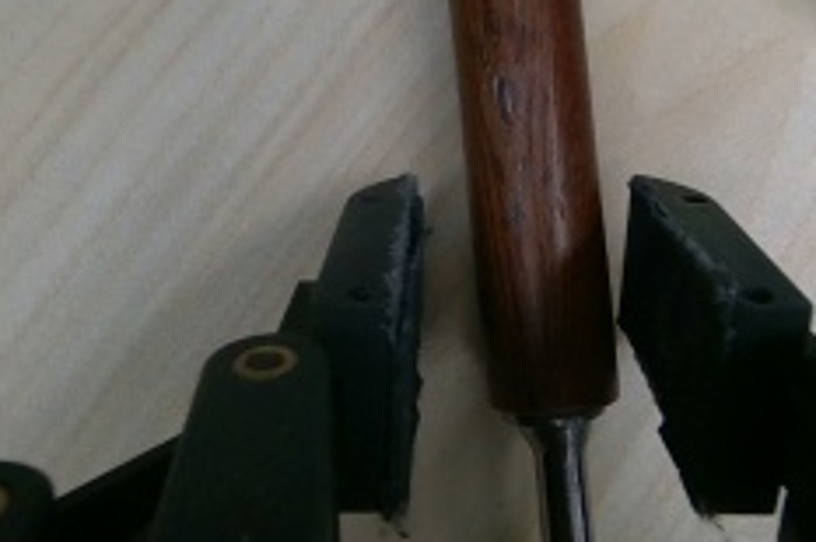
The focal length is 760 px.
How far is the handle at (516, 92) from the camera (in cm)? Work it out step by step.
Actual span ≈ 1.8 cm
Edges: (459, 99), (588, 85)
Apparent span = √((588 − 459)² + (99 − 85)²) = 130 px
Distance from the camera = focal length × actual span / apparent span = 760 × 1.8 / 130 = 10.5 cm
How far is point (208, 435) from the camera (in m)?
0.06
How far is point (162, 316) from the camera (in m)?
0.12
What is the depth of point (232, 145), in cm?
11.6
